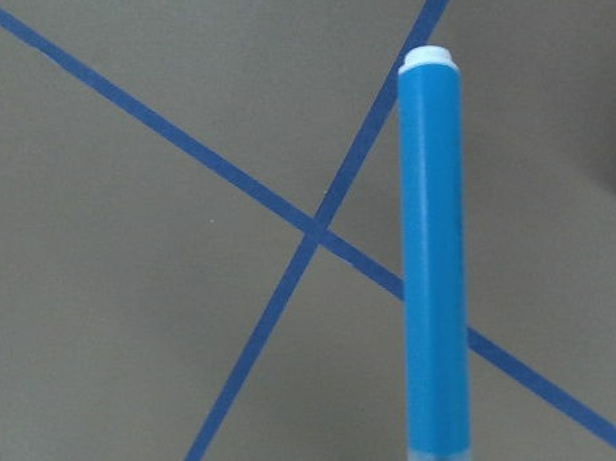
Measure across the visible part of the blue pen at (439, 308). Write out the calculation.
Real size ≈ 1.5 cm
Edges: (404, 309), (466, 308)
Size in the image = √((466 − 404)² + (309 − 308)²) = 62 px
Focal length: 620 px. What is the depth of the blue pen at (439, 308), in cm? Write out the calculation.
Depth = focal length × real size ÷ size in the image = 620 × 1.5 ÷ 62 = 15.0 cm
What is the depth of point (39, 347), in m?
0.432
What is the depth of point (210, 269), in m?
0.373
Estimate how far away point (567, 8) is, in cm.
28.1
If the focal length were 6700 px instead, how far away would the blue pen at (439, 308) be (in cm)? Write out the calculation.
Depth = focal length × real size ÷ size in the image = 6700 × 1.5 ÷ 62 = 162.1 cm
